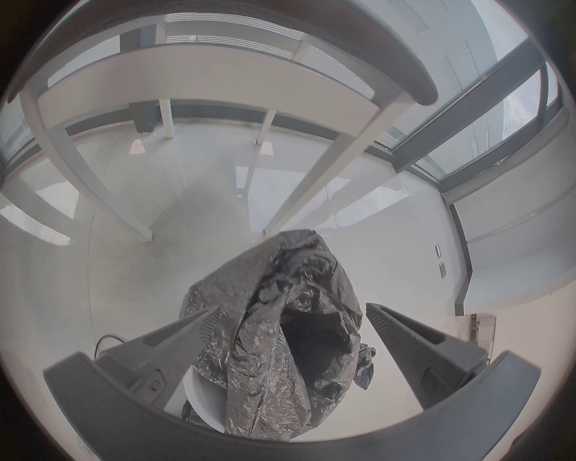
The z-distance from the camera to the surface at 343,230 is 22.7 in.
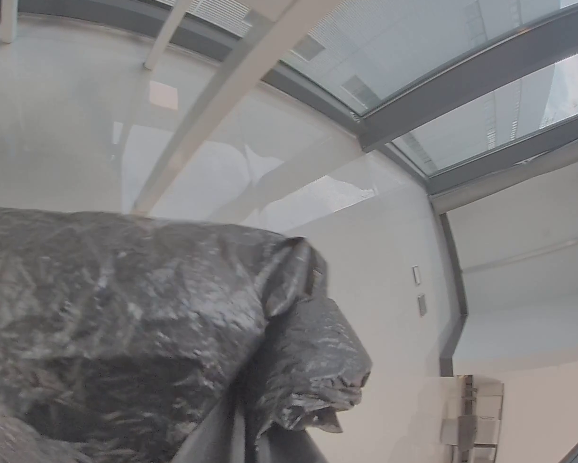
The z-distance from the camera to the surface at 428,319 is 53.5 in.
